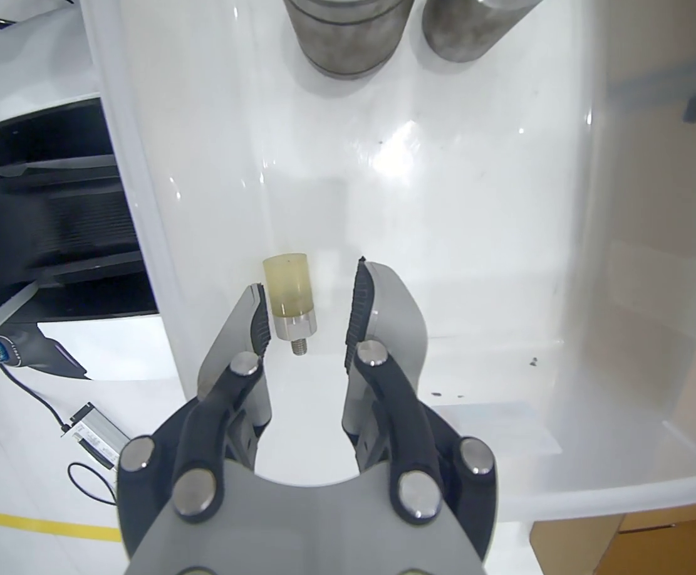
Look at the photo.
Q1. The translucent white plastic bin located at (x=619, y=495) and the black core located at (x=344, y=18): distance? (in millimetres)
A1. About 190 mm

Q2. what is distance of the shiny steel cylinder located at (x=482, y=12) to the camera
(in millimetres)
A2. About 106 mm

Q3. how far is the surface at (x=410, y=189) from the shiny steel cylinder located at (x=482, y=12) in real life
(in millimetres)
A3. About 78 mm

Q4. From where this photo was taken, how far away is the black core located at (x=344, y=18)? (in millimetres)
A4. About 87 mm

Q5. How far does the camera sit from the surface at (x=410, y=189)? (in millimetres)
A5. About 166 mm

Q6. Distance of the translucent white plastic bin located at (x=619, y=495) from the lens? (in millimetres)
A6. About 110 mm

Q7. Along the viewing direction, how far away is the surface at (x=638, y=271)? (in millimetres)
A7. About 138 mm

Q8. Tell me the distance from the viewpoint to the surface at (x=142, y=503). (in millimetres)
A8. About 57 mm

